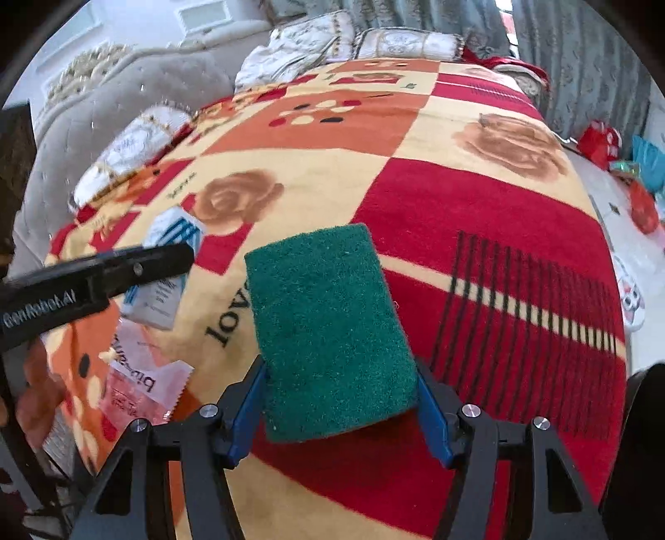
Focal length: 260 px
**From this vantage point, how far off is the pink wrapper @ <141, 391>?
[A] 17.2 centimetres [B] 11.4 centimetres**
B

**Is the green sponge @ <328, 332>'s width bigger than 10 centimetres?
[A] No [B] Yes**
A

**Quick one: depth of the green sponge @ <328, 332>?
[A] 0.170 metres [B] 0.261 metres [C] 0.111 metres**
C

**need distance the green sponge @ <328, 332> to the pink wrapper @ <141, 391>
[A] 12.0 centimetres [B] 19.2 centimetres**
A

